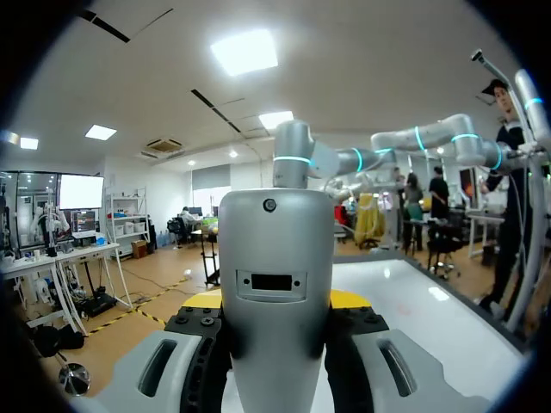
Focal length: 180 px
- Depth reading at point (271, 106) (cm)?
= 261
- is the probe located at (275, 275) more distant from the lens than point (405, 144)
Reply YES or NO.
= NO
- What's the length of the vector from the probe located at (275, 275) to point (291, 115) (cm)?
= 341
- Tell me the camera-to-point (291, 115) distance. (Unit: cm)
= 297
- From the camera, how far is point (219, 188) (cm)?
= 529
